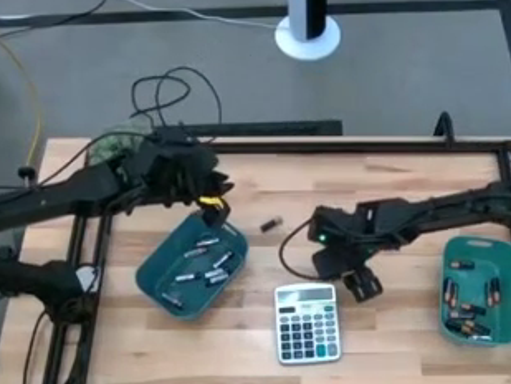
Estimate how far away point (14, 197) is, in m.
0.711
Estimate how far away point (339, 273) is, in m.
0.934
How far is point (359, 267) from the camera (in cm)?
98.7
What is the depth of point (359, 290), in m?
0.965
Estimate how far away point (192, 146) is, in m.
0.863
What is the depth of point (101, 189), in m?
0.760
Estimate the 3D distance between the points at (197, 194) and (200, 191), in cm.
0.8
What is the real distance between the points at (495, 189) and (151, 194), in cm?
51.0
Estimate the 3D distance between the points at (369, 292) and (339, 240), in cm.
14.3
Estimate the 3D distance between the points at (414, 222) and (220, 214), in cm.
31.1
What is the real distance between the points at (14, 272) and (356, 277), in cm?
57.7
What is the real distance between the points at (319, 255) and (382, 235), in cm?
15.9
